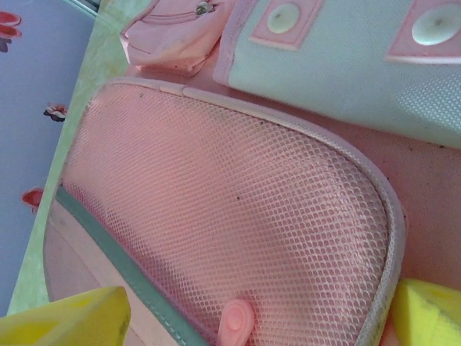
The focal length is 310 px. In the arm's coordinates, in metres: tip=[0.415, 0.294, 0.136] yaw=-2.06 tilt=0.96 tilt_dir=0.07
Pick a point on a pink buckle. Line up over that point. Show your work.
Pink buckle: pixel (307, 1)
Where the gripper would land: (284, 294)
Offset right in the picture ≈ 0.023 m
Offset up in the picture ≈ 0.111 m
Picture right, in the arm's axes = (cos(yaw), sin(yaw)) = (cos(-2.06), sin(-2.06)) = (-0.470, -0.883)
Picture up, in the arm's axes = (-sin(yaw), cos(yaw)) = (0.883, -0.470)
Move = offset right × picture right + offset up × picture up = 0.023 × (-0.470, -0.883) + 0.111 × (0.883, -0.470) = (0.087, -0.072) m
Target = tip + move = (0.415, 0.294) + (0.087, -0.072) = (0.502, 0.222) m
Length of the move = √(0.087² + (-0.072)²) = 0.113 m
Lined up before the move (within 0.02 m)? 0.113 ≥ 0.02, so no
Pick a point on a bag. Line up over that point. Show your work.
Bag: pixel (249, 232)
Where the gripper would land: (284, 294)
Offset right in the picture ≈ -0.013 m
Offset up in the picture ≈ 0.022 m
Picture right, in the arm's axes = (cos(yaw), sin(yaw)) = (cos(-2.06), sin(-2.06)) = (-0.470, -0.883)
Picture up, in the arm's axes = (-sin(yaw), cos(yaw)) = (0.883, -0.470)
Move = offset right × picture right + offset up × picture up = -0.013 × (-0.470, -0.883) + 0.022 × (0.883, -0.470) = (0.026, 0.001) m
Target = tip + move = (0.415, 0.294) + (0.026, 0.001) = (0.441, 0.295) m
Length of the move = √(0.026² + 0.001²) = 0.026 m
Lined up before the move (within 0.02 m)? 0.026 ≥ 0.02, so no
